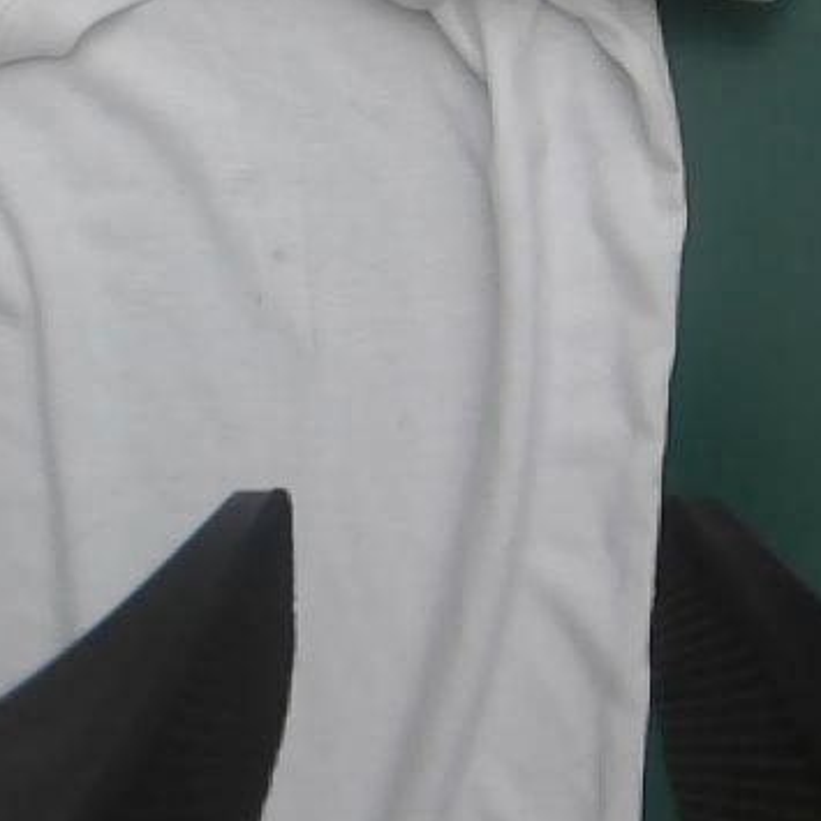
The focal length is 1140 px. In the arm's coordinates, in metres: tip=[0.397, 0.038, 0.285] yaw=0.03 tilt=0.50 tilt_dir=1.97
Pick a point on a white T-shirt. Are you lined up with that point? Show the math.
White T-shirt: pixel (202, 132)
Where the gripper would land: (595, 464)
Offset right in the picture ≈ -0.118 m
Offset up in the picture ≈ 0.095 m
Picture right, in the arm's axes = (cos(yaw), sin(yaw)) = (cos(0.03), sin(0.03)) = (1.000, 0.030)
Picture up, in the arm's axes = (-sin(yaw), cos(yaw)) = (-0.030, 1.000)
Move = offset right × picture right + offset up × picture up = -0.118 × (1.000, 0.030) + 0.095 × (-0.030, 1.000) = (-0.121, 0.091) m
New position = tip + move = (0.397, 0.038) + (-0.121, 0.091) = (0.276, 0.129) m
Length of the move = √((-0.121)² + 0.091²) = 0.151 m
Lined up (within 0.02 m)? 0.151 ≥ 0.02, so no
